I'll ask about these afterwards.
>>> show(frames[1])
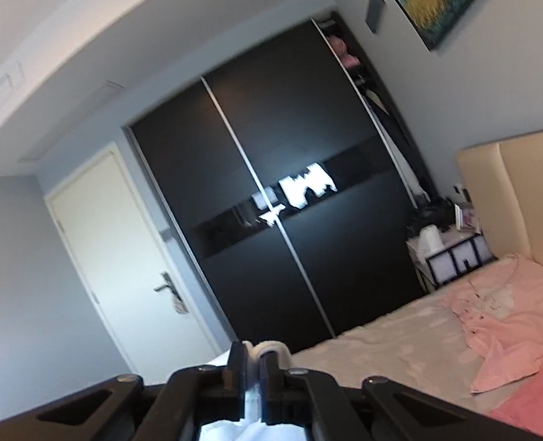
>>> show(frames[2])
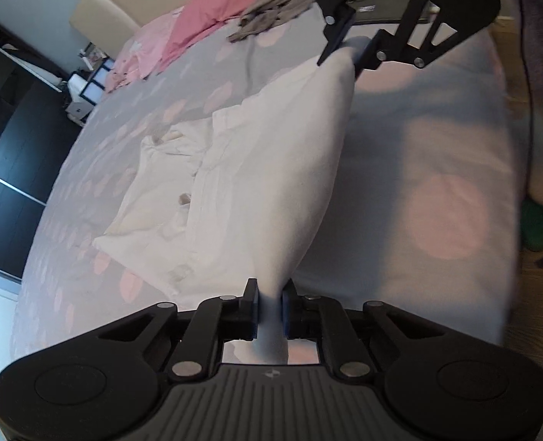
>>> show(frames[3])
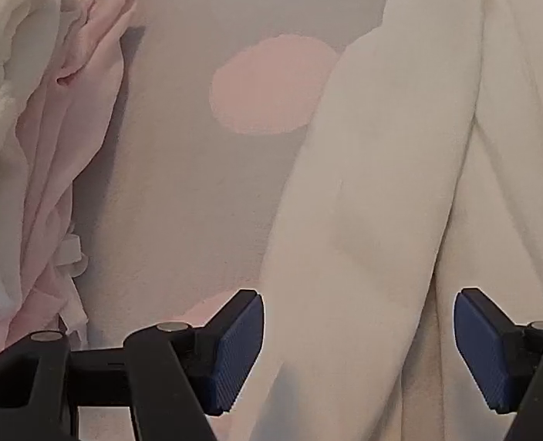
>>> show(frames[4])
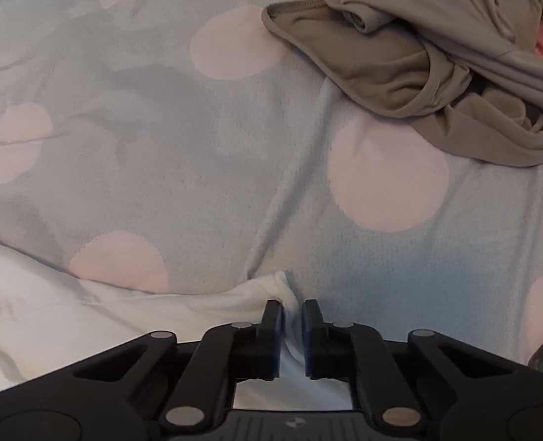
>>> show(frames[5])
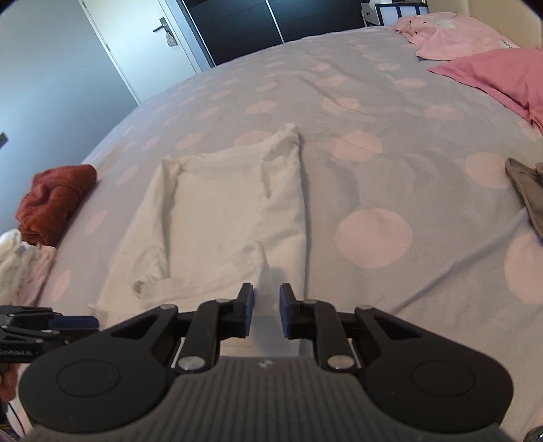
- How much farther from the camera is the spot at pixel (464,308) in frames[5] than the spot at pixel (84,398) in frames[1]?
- 8 centimeters
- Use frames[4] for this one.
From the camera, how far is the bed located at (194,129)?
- 22 centimeters
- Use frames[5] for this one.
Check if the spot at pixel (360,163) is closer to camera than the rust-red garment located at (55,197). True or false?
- True
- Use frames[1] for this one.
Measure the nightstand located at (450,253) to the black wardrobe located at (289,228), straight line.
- 123 centimeters
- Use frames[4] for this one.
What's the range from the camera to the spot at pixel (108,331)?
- 18 centimeters
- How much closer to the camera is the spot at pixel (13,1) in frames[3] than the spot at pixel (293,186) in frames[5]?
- 6 centimeters
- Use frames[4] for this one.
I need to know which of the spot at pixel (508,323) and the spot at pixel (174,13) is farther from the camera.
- The spot at pixel (174,13)
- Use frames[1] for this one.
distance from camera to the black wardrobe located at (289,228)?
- 264 centimeters
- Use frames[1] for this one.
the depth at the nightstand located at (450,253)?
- 169 centimeters
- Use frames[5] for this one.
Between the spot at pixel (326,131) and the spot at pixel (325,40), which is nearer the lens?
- The spot at pixel (326,131)
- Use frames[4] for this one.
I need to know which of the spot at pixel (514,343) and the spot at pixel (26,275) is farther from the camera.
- The spot at pixel (26,275)
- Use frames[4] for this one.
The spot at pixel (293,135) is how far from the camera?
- 21 centimeters
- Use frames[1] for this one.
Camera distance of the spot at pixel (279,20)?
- 247 centimeters
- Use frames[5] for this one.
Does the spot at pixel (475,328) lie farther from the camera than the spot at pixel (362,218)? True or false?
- False
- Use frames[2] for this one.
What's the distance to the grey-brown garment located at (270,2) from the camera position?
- 47 centimeters
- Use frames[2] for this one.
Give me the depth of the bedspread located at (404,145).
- 24 centimeters
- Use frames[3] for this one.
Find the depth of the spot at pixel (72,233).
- 27 centimeters
